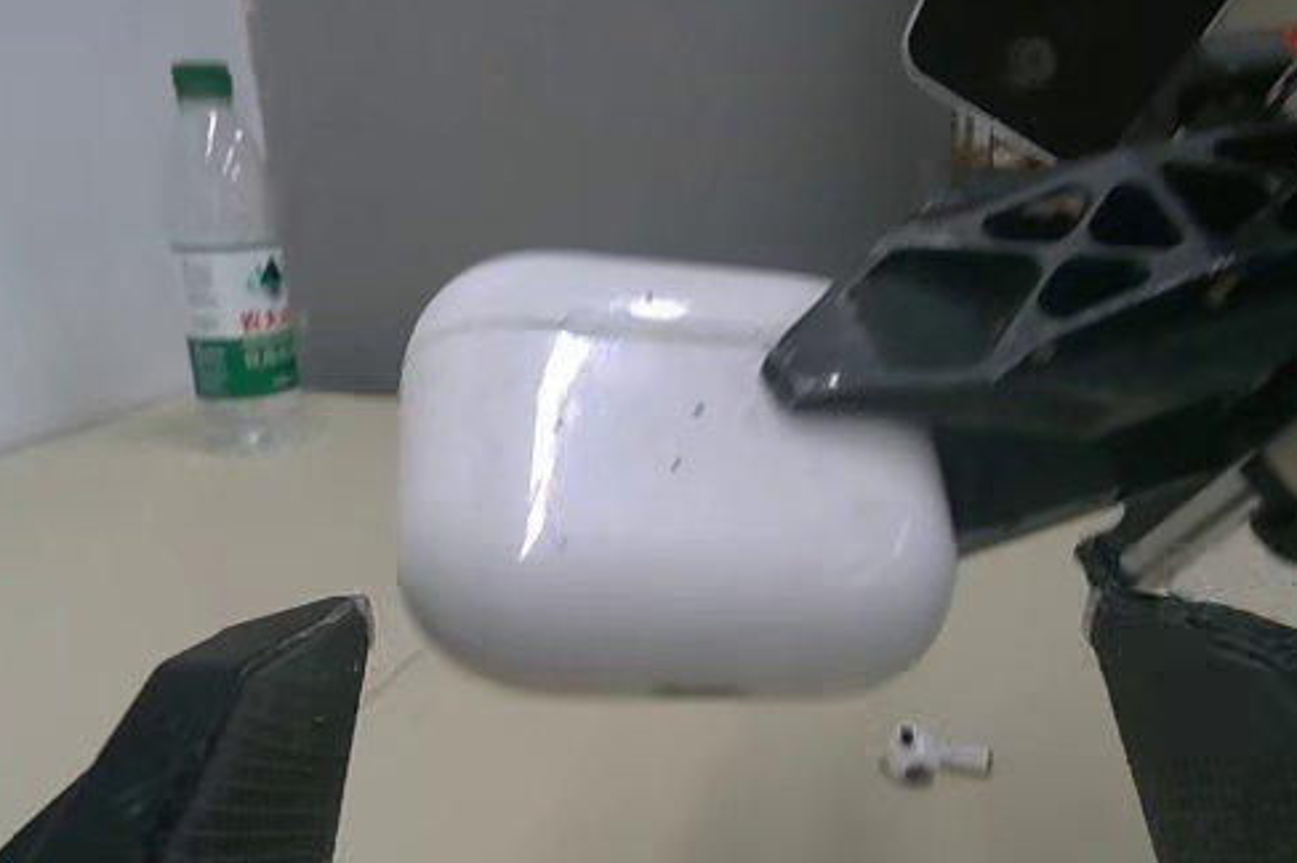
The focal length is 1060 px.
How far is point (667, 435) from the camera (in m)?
0.10
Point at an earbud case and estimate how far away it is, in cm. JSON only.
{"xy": [653, 518], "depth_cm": 9.2}
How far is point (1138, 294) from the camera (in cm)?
9.1
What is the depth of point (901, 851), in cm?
27.2
